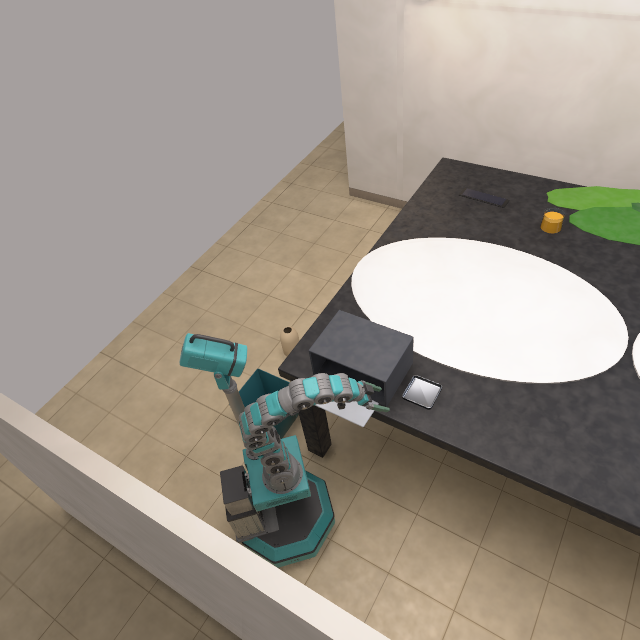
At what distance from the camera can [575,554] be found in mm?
2464

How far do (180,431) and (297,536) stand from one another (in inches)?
40.85

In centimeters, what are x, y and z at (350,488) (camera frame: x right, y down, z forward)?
(16.1, 88.8, 279.9)

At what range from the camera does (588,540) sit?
249.8 cm

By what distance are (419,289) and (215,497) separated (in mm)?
1540

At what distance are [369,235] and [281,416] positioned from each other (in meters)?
2.612

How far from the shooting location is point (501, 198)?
3.039m

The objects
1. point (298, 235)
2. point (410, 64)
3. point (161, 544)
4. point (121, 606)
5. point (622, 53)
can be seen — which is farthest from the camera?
point (298, 235)

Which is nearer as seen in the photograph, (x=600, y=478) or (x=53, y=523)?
(x=600, y=478)

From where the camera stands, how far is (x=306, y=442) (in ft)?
9.515

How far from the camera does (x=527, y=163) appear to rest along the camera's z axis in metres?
3.542

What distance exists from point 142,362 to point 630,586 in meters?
2.968

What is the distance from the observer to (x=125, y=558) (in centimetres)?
268.1

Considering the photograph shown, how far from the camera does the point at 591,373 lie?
2.187m

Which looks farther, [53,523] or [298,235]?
[298,235]

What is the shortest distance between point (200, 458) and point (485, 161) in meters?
2.714

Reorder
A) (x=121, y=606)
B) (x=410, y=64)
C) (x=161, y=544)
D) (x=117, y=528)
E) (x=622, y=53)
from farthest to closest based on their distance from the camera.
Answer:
1. (x=410, y=64)
2. (x=622, y=53)
3. (x=121, y=606)
4. (x=117, y=528)
5. (x=161, y=544)

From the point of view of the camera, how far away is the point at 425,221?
2992 mm

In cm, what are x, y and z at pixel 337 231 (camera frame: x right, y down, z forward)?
(14.1, -71.1, 426.6)

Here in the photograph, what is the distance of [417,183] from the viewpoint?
13.534ft

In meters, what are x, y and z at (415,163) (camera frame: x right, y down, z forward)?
(0.721, -1.181, 4.009)

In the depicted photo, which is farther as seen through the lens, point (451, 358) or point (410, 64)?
point (410, 64)

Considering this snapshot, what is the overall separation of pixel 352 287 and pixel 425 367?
60.1 cm
